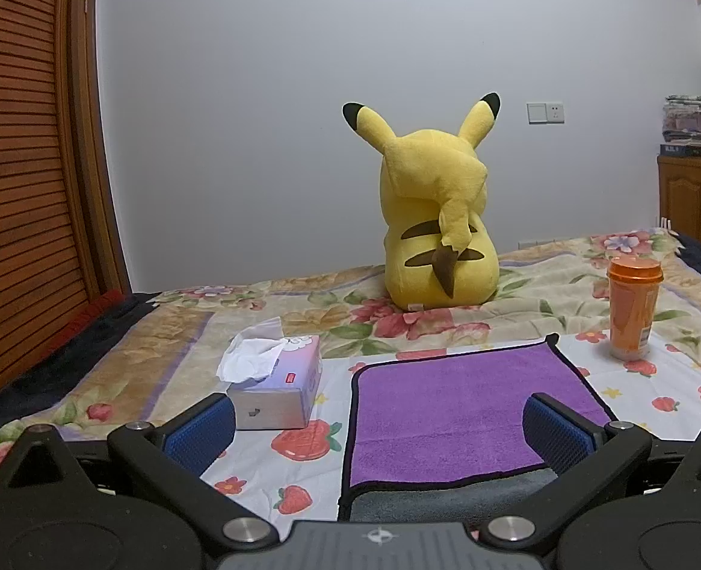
> Let me check the distance from the point at (97,160) to the point at (231,199).
a: 0.7 metres
b: 1.0 metres
a: 0.7 metres
> How far is the point at (328,309) from where the picture was taken?
a: 1.0 metres
b: 0.5 metres
a: 1.0 metres
> depth check: the point at (97,160) vs the point at (97,390), which is farther
a: the point at (97,160)
b: the point at (97,390)
a: the point at (97,160)
